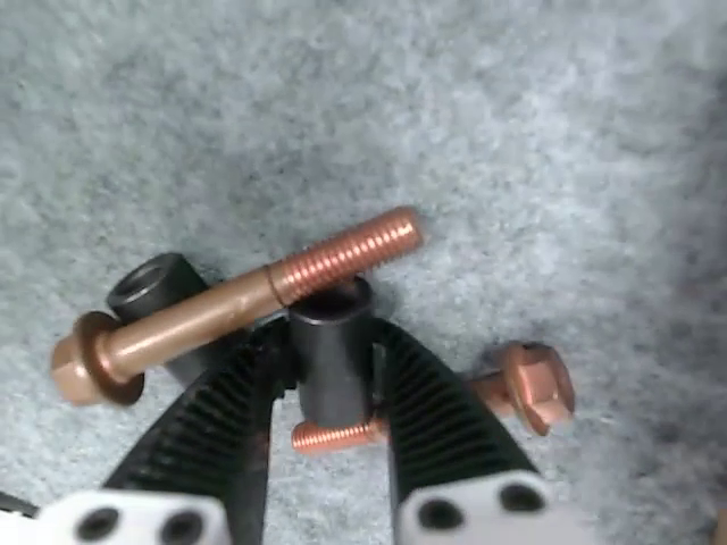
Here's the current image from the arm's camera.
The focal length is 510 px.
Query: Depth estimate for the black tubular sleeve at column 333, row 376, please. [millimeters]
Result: Around 104 millimeters.
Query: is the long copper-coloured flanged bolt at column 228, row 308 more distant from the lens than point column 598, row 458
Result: No
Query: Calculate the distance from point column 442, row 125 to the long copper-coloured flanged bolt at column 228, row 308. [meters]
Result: Straight line: 0.052 meters.
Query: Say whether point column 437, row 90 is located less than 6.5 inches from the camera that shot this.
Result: Yes
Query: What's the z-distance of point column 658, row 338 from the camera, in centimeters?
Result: I'd estimate 10.2 centimeters.
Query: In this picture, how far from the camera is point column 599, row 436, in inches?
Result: Estimated at 4.7 inches.
